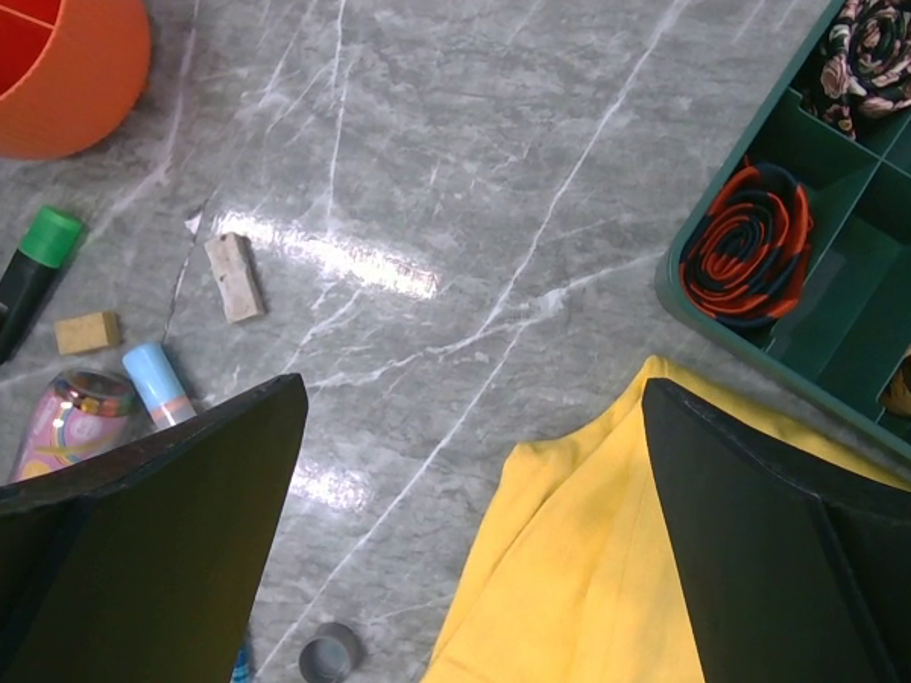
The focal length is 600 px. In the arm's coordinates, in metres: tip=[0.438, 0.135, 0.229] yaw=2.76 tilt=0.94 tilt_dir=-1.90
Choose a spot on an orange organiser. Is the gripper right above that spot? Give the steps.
Orange organiser: pixel (73, 44)
Spot straight below the gripper: (513, 369)
Gap right in the image: about -0.220 m
Gap up in the image: about 0.167 m
Image right, in the arm's axes = (cos(yaw), sin(yaw)) = (cos(2.76), sin(2.76)) = (-0.928, 0.372)
Image up, in the arm's axes = (-sin(yaw), cos(yaw)) = (-0.372, -0.928)
Move = gap right * image right + gap up * image up = -0.220 * (-0.928, 0.372) + 0.167 * (-0.372, -0.928) = (0.142, -0.237) m
New position = tip + move = (0.438, 0.135) + (0.142, -0.237) = (0.580, -0.102) m
Length of the move = sqrt(0.142^2 + (-0.237)^2) = 0.276 m
Lined up (within 0.02 m)? 0.276 >= 0.02, so no
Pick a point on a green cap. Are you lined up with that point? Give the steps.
Green cap: pixel (49, 242)
Spot straight below the gripper: (513, 369)
Gap right in the image: about -0.288 m
Gap up in the image: about 0.079 m
Image right, in the arm's axes = (cos(yaw), sin(yaw)) = (cos(2.76), sin(2.76)) = (-0.928, 0.372)
Image up, in the arm's axes = (-sin(yaw), cos(yaw)) = (-0.372, -0.928)
Move = gap right * image right + gap up * image up = -0.288 * (-0.928, 0.372) + 0.079 * (-0.372, -0.928) = (0.238, -0.180) m
New position = tip + move = (0.438, 0.135) + (0.238, -0.180) = (0.676, -0.045) m
Length of the move = sqrt(0.238^2 + (-0.180)^2) = 0.298 m
Lined up (within 0.02 m)? 0.298 >= 0.02, so no
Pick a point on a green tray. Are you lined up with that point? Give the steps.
Green tray: pixel (885, 190)
Spot straight below the gripper: (513, 369)
Gap right in the image: about 0.197 m
Gap up in the image: about 0.094 m
Image right, in the arm's axes = (cos(yaw), sin(yaw)) = (cos(2.76), sin(2.76)) = (-0.928, 0.372)
Image up, in the arm's axes = (-sin(yaw), cos(yaw)) = (-0.372, -0.928)
Move = gap right * image right + gap up * image up = 0.197 * (-0.928, 0.372) + 0.094 * (-0.372, -0.928) = (-0.218, -0.014) m
New position = tip + move = (0.438, 0.135) + (-0.218, -0.014) = (0.220, 0.121) m
Length of the move = sqrt((-0.218)^2 + (-0.014)^2) = 0.218 m
Lined up (within 0.02 m)? 0.218 >= 0.02, so no
